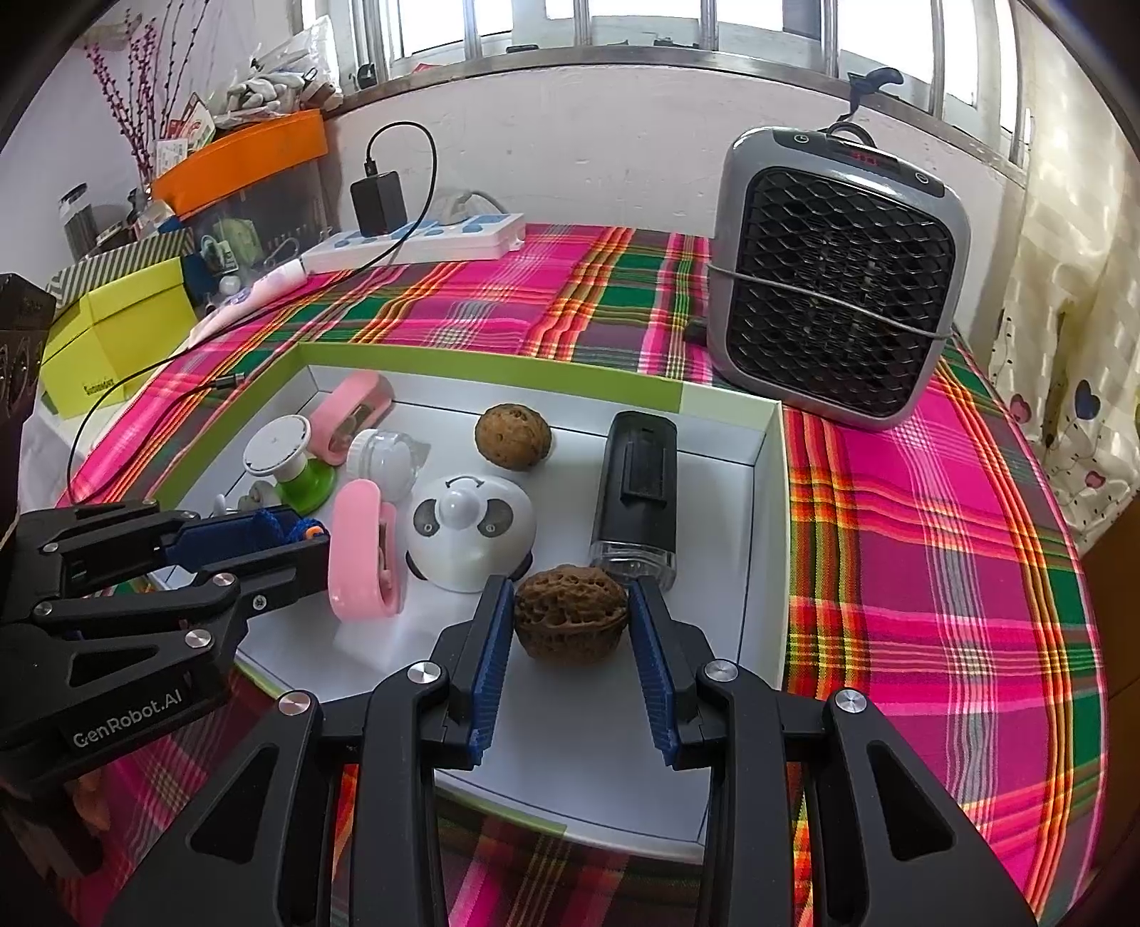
width (the panda-faced gadget at 472,526): 42 millimetres
estimated 3D distance, the panda-faced gadget at 472,526 to the grey heater at 841,249: 173 millimetres
the panda-faced gadget at 472,526 distance from viewpoint: 135 millimetres
farther from lens, the grey heater at 841,249 or the walnut at 571,612: the grey heater
